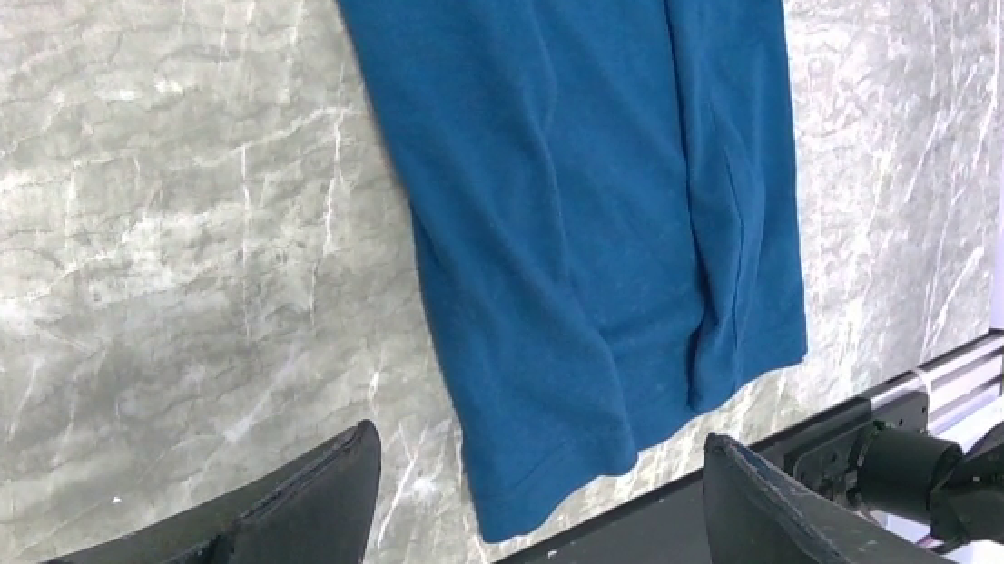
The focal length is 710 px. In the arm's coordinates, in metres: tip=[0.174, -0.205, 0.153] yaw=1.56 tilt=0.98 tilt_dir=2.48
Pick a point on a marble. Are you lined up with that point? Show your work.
Marble: at (204, 301)
Where the gripper would land if lowered vertically: (286, 363)
Gap right in the picture ~ -0.026 m
Gap up in the picture ~ 0.023 m
Picture right, in the arm's axes = (cos(yaw), sin(yaw)) = (cos(1.56), sin(1.56)) = (0.011, 1.000)
Picture up, in the arm's axes = (-sin(yaw), cos(yaw)) = (-1.000, 0.011)
Move = gap right * picture right + gap up * picture up = -0.026 * (0.011, 1.000) + 0.023 * (-1.000, 0.011) = (-0.023, -0.026) m
New position = tip + move = (0.174, -0.205) + (-0.023, -0.026) = (0.151, -0.231) m
Distance to move = sqrt((-0.023)**2 + (-0.026)**2) = 0.035 m
Lined up (within 0.02 m)? 0.035 >= 0.02, so no
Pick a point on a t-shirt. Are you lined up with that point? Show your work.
T-shirt: at (576, 80)
Where the gripper would land if lowered vertically: (286, 363)
Gap right in the picture ~ 0.129 m
Gap up in the picture ~ 0.114 m
Picture right, in the arm's axes = (cos(yaw), sin(yaw)) = (cos(1.56), sin(1.56)) = (0.011, 1.000)
Picture up, in the arm's axes = (-sin(yaw), cos(yaw)) = (-1.000, 0.011)
Move = gap right * picture right + gap up * picture up = 0.129 * (0.011, 1.000) + 0.114 * (-1.000, 0.011) = (-0.113, 0.130) m
New position = tip + move = (0.174, -0.205) + (-0.113, 0.130) = (0.061, -0.075) m
Distance to move = sqrt((-0.113)**2 + 0.130**2) = 0.172 m
Lined up (within 0.02 m)? 0.172 >= 0.02, so no
